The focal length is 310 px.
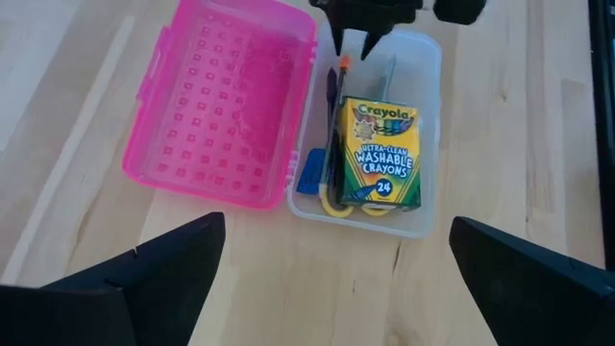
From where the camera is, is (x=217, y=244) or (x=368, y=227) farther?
(x=368, y=227)

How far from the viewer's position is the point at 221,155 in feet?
0.99

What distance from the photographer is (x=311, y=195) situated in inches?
11.83

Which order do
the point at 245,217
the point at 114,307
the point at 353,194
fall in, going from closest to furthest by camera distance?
1. the point at 114,307
2. the point at 353,194
3. the point at 245,217

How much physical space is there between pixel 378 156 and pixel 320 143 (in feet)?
0.21

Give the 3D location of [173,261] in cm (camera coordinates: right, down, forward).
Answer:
(-3.3, 2.1, 7.5)

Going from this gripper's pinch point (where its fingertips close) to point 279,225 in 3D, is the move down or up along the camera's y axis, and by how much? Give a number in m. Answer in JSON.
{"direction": "down", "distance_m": 0.028}

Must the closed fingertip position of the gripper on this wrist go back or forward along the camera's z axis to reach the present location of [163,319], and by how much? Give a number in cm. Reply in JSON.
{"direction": "back", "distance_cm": 3.8}

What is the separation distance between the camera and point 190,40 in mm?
326

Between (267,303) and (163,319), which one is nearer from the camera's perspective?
(163,319)

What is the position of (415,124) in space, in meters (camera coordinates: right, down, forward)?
(0.101, -0.050, 0.299)

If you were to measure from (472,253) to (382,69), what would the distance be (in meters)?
0.30

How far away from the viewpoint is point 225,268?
28.2cm

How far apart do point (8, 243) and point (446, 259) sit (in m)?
0.40

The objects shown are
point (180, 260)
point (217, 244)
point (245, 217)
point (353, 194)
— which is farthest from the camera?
point (245, 217)

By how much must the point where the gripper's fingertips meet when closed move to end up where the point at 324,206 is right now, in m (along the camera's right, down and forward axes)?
(0.003, 0.009, 0.188)

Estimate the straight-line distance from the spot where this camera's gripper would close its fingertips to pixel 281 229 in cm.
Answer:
19.4

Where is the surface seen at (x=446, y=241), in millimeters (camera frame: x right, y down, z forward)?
(138, 66, 315)

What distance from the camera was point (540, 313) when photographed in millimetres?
70

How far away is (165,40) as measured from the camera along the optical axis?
28.8cm

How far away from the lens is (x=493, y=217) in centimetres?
32.8

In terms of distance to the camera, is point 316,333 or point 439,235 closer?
point 316,333

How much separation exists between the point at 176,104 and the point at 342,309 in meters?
0.25

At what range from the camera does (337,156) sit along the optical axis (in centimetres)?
29.9

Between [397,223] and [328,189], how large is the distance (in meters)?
0.08

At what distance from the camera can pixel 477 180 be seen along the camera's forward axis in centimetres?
33.7

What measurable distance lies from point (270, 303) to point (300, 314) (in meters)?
0.03
